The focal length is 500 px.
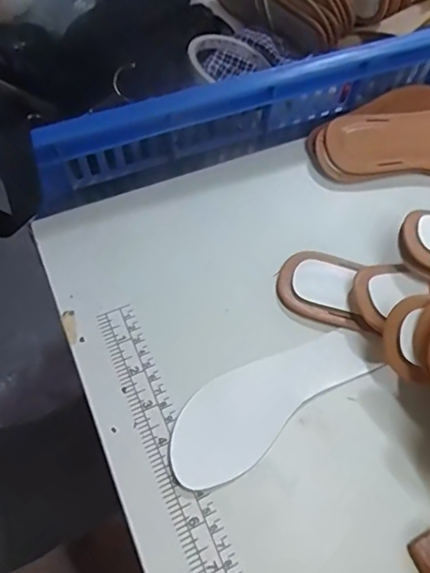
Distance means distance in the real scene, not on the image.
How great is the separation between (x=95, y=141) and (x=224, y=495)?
28.0 cm

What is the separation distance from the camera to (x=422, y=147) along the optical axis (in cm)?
43.9

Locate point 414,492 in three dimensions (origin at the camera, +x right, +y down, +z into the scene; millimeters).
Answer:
(127, 130, 320)

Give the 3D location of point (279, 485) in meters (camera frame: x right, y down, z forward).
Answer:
(0.041, 0.125, 0.321)

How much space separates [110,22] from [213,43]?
0.12 metres

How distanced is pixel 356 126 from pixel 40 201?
279 millimetres

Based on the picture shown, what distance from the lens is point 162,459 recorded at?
325mm

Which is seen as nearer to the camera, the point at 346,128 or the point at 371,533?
the point at 371,533

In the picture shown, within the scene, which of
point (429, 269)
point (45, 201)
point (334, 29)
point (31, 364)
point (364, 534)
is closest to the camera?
point (364, 534)

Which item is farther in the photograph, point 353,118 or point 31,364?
point 31,364

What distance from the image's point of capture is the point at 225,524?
308 millimetres

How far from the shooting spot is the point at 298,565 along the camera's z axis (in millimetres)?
301

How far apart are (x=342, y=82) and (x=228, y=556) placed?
39.7 centimetres

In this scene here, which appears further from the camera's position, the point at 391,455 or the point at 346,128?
the point at 346,128

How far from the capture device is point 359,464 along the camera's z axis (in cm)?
32.8

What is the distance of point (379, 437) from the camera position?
1.105 ft

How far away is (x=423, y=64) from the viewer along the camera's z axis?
1.589ft

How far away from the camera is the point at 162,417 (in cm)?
33.6

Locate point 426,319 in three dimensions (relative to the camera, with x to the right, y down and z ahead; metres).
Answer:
(0.136, 0.021, 0.318)

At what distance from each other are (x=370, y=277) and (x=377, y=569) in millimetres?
188

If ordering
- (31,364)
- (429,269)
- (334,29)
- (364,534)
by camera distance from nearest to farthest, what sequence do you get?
(364,534) < (429,269) < (334,29) < (31,364)

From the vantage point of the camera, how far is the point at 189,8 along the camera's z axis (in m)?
0.49

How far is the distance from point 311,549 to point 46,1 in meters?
0.58
